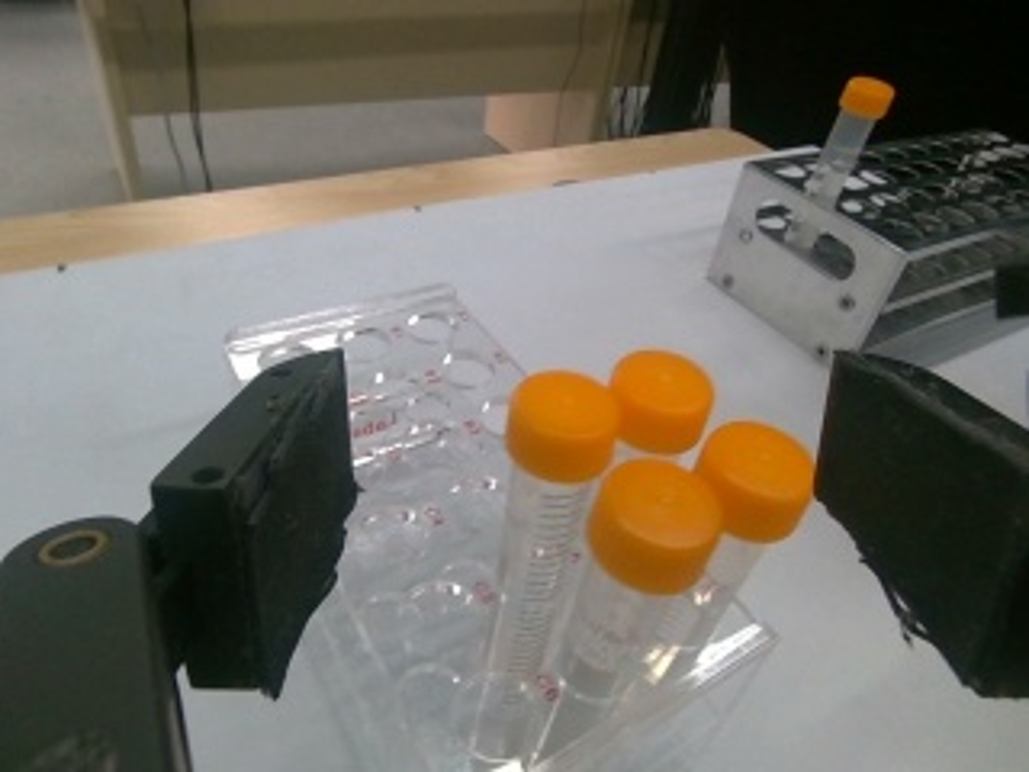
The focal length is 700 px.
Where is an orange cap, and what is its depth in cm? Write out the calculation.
Pixel: (654, 529)
Edge pixels: (624, 583), (680, 471)
Size in the image = √((680 − 624)² + (583 − 471)²) = 125 px
Actual size ≈ 2.1 cm
Distance = focal length × actual size / size in the image = 700 × 2.1 / 125 = 11.8 cm
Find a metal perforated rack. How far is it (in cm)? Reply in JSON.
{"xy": [956, 201], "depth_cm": 36.6}
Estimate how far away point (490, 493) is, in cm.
18.2
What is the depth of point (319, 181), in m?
0.50
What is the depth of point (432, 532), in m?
0.17
